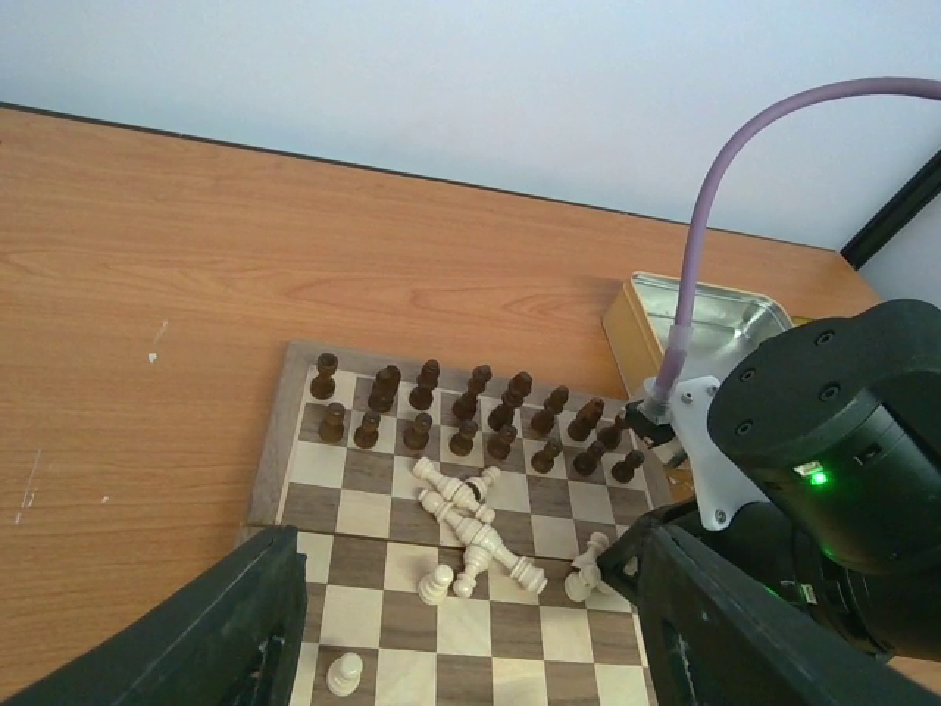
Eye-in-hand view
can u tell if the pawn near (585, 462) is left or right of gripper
Right.
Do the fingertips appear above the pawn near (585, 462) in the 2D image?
No.
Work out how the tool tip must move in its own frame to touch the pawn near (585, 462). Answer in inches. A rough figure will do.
Move the gripper 3 inches right, 6 inches down and 10 inches forward.
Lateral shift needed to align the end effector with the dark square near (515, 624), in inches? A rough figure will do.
Right: 1 inch.
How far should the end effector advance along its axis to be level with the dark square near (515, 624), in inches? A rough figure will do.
6 inches.
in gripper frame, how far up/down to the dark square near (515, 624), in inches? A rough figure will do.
Go 8 inches down.
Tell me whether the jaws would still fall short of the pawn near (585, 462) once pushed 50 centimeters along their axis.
No.
